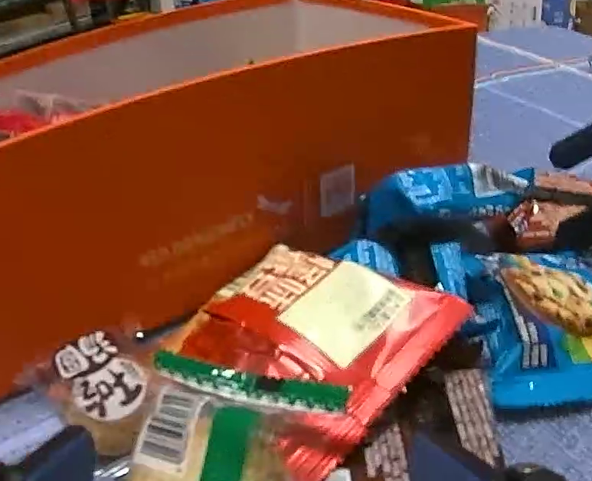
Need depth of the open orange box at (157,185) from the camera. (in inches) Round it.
8 inches
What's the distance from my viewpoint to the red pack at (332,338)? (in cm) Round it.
18 centimetres
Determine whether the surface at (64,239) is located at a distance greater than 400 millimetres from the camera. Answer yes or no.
no
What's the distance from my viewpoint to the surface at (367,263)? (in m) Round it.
0.24 metres
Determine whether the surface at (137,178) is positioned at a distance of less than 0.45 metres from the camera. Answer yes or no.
yes
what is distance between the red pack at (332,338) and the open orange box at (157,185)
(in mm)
90 millimetres
